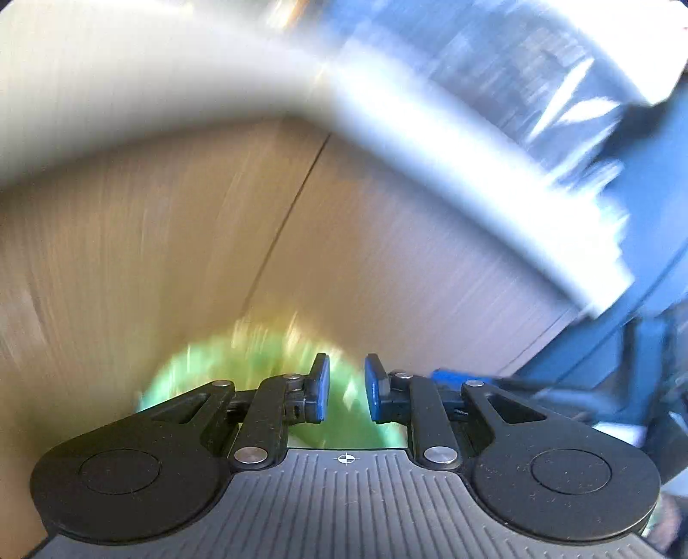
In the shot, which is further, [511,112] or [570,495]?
[511,112]

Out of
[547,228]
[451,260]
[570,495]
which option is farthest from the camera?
[451,260]

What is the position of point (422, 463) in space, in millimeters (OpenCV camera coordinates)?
(16, 38, 60)

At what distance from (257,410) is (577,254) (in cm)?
36.6

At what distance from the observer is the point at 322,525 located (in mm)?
44

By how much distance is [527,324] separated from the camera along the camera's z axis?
1.210 ft

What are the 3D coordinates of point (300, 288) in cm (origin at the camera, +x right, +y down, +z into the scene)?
(-5.6, 0.3, 39.1)

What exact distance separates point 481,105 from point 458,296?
0.26 m

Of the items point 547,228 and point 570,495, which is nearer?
point 570,495

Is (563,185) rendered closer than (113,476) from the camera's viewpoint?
No

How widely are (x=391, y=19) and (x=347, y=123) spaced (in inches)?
8.55

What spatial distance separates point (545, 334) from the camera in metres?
0.37

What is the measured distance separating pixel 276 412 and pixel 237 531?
4.0 centimetres

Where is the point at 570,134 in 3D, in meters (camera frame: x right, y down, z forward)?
(0.322, -0.218, 0.337)

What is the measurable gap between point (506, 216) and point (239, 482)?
0.33m

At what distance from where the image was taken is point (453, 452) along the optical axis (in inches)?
2.42

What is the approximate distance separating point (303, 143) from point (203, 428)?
28.2cm

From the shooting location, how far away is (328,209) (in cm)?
33.5

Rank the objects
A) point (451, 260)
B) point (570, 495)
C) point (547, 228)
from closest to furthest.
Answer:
point (570, 495) → point (547, 228) → point (451, 260)

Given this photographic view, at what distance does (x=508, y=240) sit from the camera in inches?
12.26

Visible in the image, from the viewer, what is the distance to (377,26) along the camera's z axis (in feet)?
1.06

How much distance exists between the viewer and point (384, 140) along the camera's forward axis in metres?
0.28

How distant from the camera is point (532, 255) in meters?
0.31
